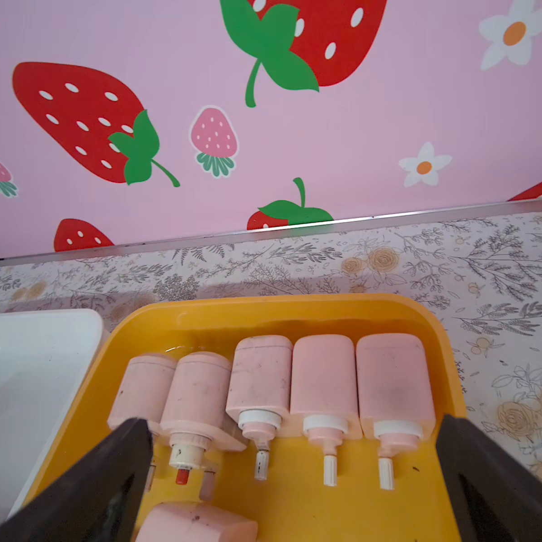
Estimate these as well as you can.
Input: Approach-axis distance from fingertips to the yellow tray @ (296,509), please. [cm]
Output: roughly 8.5 centimeters
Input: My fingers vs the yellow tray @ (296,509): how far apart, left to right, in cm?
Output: right 0.2 centimeters
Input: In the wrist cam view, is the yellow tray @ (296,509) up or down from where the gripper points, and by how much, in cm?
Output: down 20.5 centimeters
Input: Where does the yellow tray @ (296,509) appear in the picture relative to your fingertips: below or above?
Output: below
